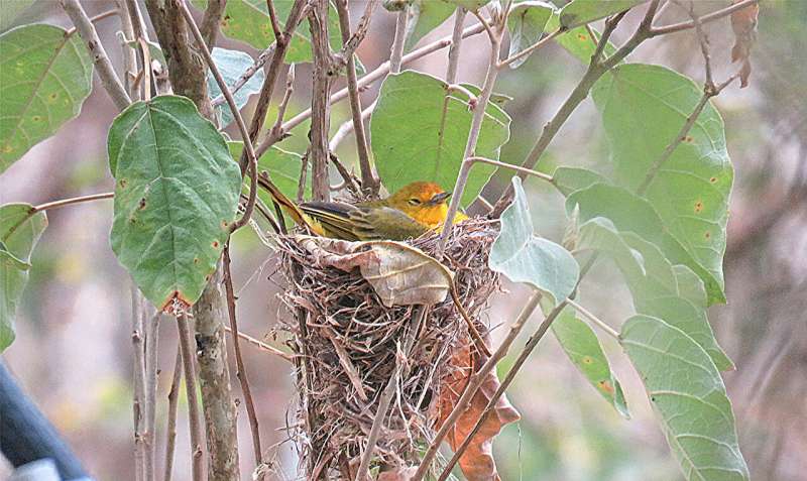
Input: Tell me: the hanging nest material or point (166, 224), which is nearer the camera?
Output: Point (166, 224).
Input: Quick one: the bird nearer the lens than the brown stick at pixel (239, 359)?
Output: No.
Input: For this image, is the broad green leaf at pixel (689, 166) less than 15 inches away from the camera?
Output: No.
